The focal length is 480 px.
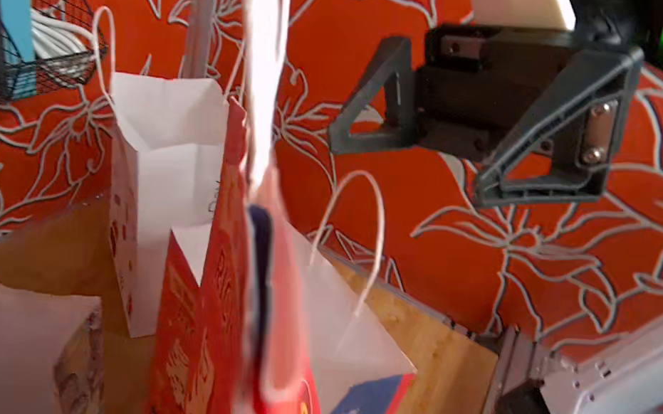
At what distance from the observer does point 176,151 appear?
0.513m

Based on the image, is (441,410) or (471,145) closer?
(471,145)

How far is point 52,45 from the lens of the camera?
1.687 ft

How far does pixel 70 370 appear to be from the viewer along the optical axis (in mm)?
288

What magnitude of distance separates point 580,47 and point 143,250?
458 mm

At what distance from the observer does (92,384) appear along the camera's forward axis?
1.090 feet

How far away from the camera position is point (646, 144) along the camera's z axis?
28.62 inches

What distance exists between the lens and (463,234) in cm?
87.9

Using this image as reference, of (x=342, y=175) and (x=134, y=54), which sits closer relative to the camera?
(x=134, y=54)

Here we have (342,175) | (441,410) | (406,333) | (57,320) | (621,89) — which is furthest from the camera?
(342,175)

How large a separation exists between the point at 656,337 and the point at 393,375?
309mm

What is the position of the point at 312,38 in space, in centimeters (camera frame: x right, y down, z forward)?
(-4.1, -27.4, 87.3)

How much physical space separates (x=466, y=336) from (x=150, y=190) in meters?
0.617

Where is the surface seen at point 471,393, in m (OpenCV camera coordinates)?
(0.201, 0.263, 0.739)

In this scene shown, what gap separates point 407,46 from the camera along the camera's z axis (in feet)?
0.953

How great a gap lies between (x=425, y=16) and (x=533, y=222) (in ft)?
1.130

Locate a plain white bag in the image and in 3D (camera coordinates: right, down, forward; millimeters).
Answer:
(157, 188), at (-197, -20, 515)

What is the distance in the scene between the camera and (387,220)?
0.933 meters
